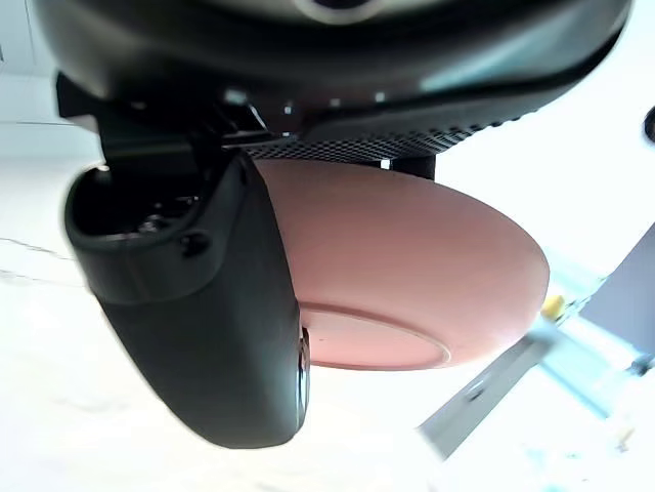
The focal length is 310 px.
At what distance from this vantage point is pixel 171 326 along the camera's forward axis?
0.056 m

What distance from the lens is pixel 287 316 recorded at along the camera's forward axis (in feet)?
0.283

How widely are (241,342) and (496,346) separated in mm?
104

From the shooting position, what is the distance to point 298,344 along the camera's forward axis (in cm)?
10.1

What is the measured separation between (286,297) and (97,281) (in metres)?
0.045

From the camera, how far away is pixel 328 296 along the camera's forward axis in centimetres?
9.6

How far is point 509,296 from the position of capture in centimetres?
11.1

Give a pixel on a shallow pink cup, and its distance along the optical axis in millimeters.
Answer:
(410,276), 96 millimeters

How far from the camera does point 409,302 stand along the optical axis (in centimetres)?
9.9

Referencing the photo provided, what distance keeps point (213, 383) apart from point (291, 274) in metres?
0.035

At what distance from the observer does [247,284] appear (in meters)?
0.062

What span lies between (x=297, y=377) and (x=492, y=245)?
3.01 inches

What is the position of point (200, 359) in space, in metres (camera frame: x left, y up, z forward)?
(0.027, -0.022, 0.063)

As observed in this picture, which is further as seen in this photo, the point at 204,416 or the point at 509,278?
the point at 509,278

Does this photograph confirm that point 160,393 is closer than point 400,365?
Yes

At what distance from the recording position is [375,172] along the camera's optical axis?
0.090 meters

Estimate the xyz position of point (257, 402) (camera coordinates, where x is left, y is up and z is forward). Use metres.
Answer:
(0.019, -0.038, 0.079)

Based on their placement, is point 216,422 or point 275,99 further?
point 216,422
